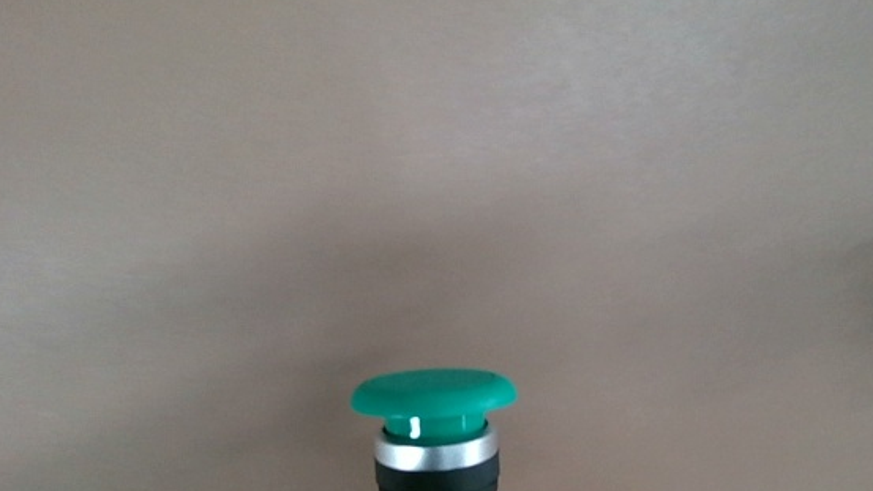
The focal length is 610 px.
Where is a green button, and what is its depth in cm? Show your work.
Pixel: (428, 408)
Edge pixels: (352, 407), (504, 407)
Size in the image = 504 - 352 = 152 px
Actual size ≈ 3.6 cm
Distance from the camera = focal length * actual size / size in the image = 610 * 3.6 / 152 = 14.4 cm
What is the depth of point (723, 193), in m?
0.267
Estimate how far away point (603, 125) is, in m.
0.259
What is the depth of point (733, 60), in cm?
25.2
